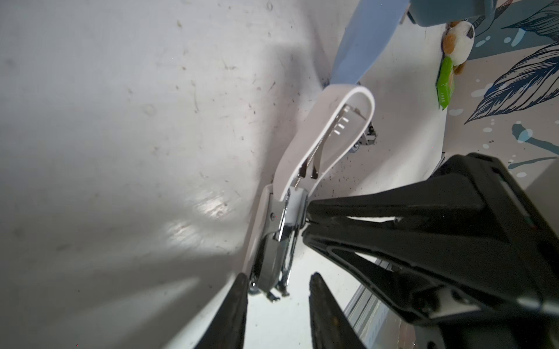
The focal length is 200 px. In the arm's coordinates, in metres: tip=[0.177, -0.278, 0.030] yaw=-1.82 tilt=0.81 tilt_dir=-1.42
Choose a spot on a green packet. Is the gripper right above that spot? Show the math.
Green packet: pixel (445, 83)
Where the gripper would land: (270, 278)
Error right in the picture ≈ 0.420 m
Error up in the picture ≈ 0.149 m
Picture right, in the arm's axes = (cos(yaw), sin(yaw)) = (cos(-1.82), sin(-1.82)) = (-0.247, -0.969)
Picture up, in the arm's axes = (-sin(yaw), cos(yaw)) = (0.969, -0.247)
Move = error right × picture right + error up × picture up = 0.420 × (-0.247, -0.969) + 0.149 × (0.969, -0.247) = (0.041, -0.444) m
New position = tip + move = (0.177, -0.278) + (0.041, -0.444) = (0.218, -0.722) m
Length of the move = √(0.041² + (-0.444)²) = 0.446 m
Lined up (within 0.02 m)? 0.446 ≥ 0.02, so no
